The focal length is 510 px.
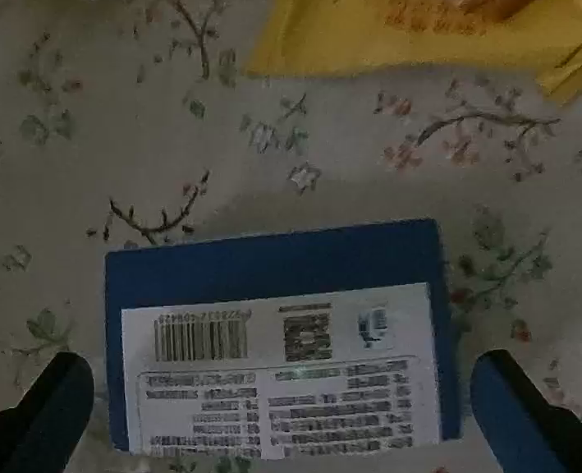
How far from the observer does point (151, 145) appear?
0.16 metres

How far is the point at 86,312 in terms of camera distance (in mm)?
155

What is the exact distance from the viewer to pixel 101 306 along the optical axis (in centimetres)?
15.5

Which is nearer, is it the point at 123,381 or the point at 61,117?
the point at 123,381

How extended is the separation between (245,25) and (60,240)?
3.89 inches

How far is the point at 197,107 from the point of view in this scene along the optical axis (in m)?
0.16

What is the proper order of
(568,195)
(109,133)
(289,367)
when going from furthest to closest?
(109,133), (568,195), (289,367)

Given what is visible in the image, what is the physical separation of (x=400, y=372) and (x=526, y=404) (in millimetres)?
34

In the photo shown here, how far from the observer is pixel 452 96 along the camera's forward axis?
5.99 inches

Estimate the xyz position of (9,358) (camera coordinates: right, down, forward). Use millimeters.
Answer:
(-99, 44, 155)

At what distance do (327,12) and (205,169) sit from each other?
64mm

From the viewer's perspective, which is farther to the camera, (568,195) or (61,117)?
(61,117)

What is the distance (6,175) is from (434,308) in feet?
0.51

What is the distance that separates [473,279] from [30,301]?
5.68 inches

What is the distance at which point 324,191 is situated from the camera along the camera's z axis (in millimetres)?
152

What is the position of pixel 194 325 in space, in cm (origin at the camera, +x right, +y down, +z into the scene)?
(-2.4, 2.2, 12.4)

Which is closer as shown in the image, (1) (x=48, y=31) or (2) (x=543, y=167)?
(2) (x=543, y=167)

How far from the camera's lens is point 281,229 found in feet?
0.50

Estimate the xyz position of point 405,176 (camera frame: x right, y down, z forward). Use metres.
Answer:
(0.035, -0.018, 0.150)

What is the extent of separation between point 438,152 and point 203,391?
0.10 meters

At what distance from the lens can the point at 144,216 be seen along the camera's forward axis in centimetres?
15.9

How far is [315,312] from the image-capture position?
0.394ft

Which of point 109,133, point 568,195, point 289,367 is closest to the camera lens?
point 289,367
